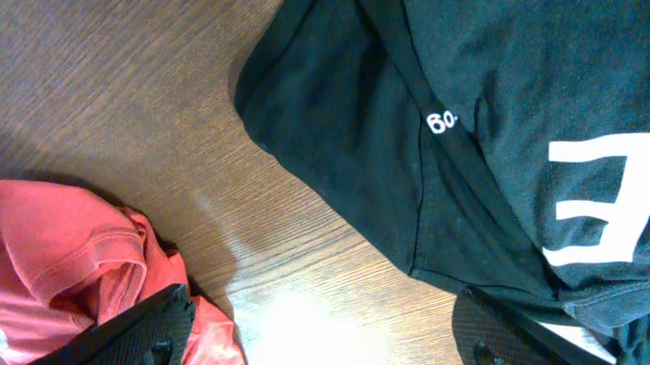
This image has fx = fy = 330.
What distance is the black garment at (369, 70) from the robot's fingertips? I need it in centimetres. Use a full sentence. The distance separating the black garment at (369, 70) from the fingertips is 12.1 cm.
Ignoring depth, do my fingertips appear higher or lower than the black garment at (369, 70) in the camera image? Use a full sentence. The fingertips are lower in the camera image.
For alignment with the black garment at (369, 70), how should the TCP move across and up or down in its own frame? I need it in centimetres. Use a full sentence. The in-plane displacement from the gripper axis to the black garment at (369, 70) amounts to 2.4 cm to the right and 5.3 cm up.
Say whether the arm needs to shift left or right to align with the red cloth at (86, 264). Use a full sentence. Relative to my fingers, the red cloth at (86, 264) is on my left.
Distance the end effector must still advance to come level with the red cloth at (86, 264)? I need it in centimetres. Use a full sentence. Along the gripper's pointing direction, the red cloth at (86, 264) lies ahead of the fingertips by 11.6 cm.
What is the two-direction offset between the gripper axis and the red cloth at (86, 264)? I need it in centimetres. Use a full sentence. To center the red cloth at (86, 264) on the tool axis, the gripper moves 17.0 cm to the left and 8.0 cm down.
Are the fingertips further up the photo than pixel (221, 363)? Yes.
